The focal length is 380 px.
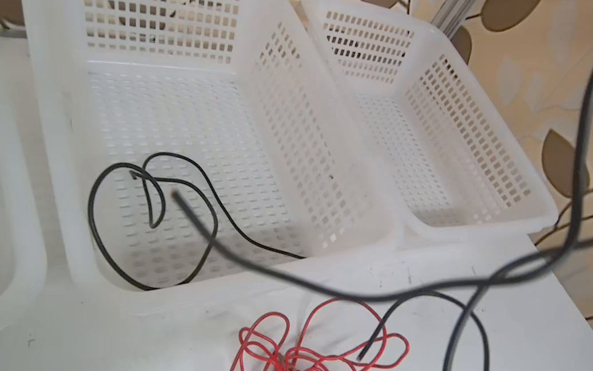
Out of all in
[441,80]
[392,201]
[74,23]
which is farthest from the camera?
[441,80]

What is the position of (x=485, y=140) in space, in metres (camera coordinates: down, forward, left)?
(-0.056, 0.546, -0.267)

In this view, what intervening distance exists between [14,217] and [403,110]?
1.854 ft

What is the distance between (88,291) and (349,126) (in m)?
0.274

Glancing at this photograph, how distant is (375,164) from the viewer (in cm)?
37.4

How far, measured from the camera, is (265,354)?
0.330m

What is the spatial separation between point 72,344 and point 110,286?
0.109 metres

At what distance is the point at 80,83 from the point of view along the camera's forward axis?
0.413m

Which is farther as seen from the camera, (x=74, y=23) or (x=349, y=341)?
(x=74, y=23)

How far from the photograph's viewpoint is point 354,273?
1.386ft

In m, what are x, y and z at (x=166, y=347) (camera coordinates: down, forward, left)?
(0.125, 0.302, 0.107)

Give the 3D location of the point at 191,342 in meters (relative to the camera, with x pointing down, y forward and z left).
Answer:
(0.125, 0.312, 0.089)

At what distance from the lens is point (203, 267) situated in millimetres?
349

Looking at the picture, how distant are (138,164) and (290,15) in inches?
9.14

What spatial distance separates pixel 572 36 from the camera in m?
0.611

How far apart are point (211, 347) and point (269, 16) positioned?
1.184ft

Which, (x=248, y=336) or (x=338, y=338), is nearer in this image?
(x=248, y=336)

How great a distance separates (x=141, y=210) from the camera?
0.359 m

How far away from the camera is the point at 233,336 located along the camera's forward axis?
32.8cm

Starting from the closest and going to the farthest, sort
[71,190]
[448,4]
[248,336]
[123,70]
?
1. [71,190]
2. [248,336]
3. [123,70]
4. [448,4]

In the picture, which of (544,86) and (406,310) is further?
(544,86)

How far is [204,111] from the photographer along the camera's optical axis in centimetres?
46.3

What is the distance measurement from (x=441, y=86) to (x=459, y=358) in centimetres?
38.1
